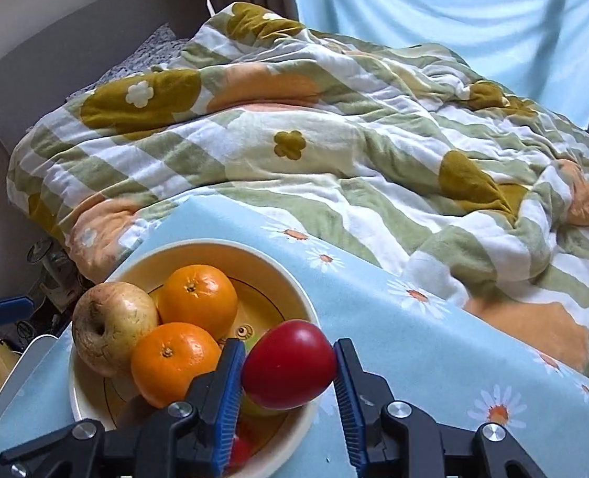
For the point at (83,427) versus the red fruit @ (288,364), the deeper object is the red fruit @ (288,364).
The distance from the camera to the bowl @ (306,301) comes out to 0.214 m.
Between the point at (339,302) and the point at (50,291), the more distant from the lens is the point at (50,291).
The red fruit @ (288,364) lies at a distance from the point at (204,2) of about 1.633 m.
In camera coordinates, the point at (204,2) has a depth of 1.167 m.
The point at (360,61) has a depth from the camera of 0.706 m.
The z-distance from the camera to the point at (465,285) is 0.388 m.
